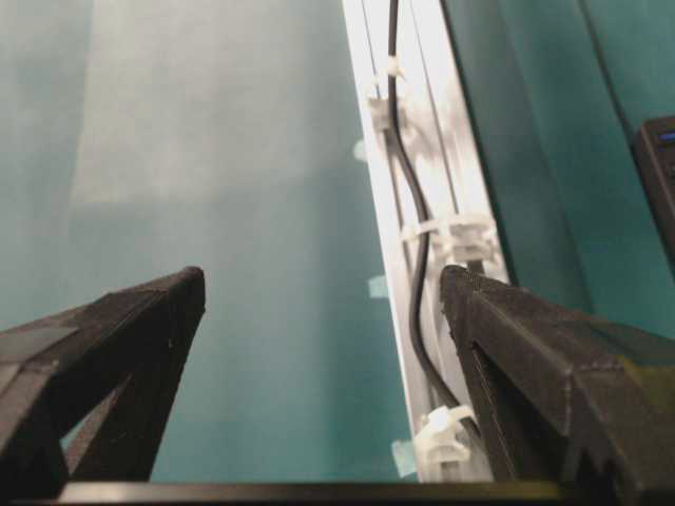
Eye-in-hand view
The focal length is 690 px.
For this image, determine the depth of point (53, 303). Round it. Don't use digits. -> Fifteen inches.
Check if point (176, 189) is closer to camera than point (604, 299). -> No.
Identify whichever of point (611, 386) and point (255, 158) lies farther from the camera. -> Point (255, 158).
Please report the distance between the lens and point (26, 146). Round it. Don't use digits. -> Eighteen inches.
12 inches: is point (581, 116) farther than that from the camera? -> Yes.
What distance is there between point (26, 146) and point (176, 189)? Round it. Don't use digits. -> Four inches.
